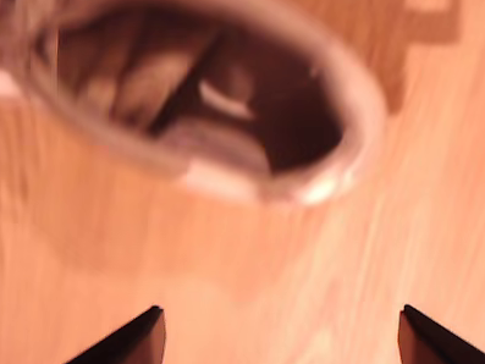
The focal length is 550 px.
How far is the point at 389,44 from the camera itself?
0.28 m

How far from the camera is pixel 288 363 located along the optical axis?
0.971ft

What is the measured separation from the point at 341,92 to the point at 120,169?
14.5 centimetres

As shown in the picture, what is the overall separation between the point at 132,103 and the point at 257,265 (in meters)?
0.11

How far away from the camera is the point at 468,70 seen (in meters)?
0.27

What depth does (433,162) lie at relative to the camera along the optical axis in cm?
27.6

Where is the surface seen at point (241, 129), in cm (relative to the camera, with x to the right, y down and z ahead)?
(-0.1, -2.6, 27.8)

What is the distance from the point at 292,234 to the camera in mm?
290

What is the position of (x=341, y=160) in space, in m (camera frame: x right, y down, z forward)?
(0.035, -0.008, 0.195)

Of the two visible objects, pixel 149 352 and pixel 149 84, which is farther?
pixel 149 84

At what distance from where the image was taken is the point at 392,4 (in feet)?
0.90

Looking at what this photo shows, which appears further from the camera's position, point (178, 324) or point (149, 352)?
point (178, 324)

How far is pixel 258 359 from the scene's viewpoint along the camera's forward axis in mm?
298

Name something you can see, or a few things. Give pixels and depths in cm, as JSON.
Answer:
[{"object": "wooden table", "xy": [338, 314], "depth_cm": 29.0}]

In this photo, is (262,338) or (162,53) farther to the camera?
(262,338)

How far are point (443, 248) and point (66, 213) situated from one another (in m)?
0.20

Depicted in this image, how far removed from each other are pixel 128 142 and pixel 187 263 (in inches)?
4.27

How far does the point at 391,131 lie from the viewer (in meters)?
0.28
